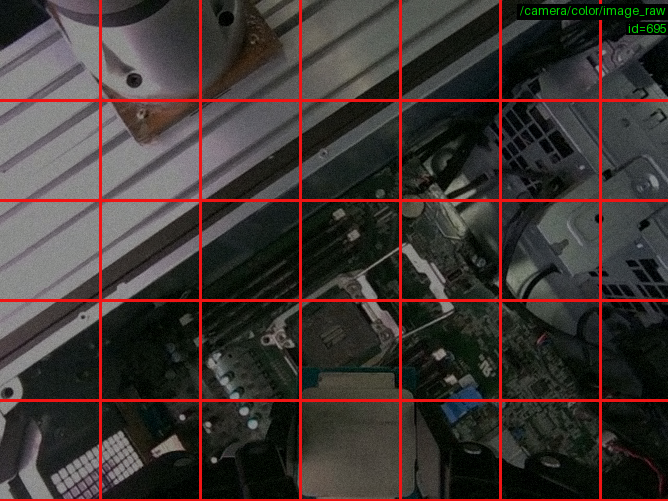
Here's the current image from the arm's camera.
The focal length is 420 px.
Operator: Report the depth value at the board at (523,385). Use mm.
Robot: 334 millimetres
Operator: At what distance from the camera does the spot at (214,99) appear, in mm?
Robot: 374 millimetres
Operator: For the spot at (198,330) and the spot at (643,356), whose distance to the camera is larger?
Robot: The spot at (198,330)
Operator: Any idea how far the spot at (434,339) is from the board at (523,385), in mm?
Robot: 83 millimetres
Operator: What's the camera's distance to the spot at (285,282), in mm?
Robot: 341 millimetres
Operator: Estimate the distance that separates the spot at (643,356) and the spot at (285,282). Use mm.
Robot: 255 millimetres
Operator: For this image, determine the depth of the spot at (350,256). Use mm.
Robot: 339 millimetres
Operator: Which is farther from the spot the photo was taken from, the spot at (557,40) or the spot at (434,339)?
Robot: The spot at (434,339)
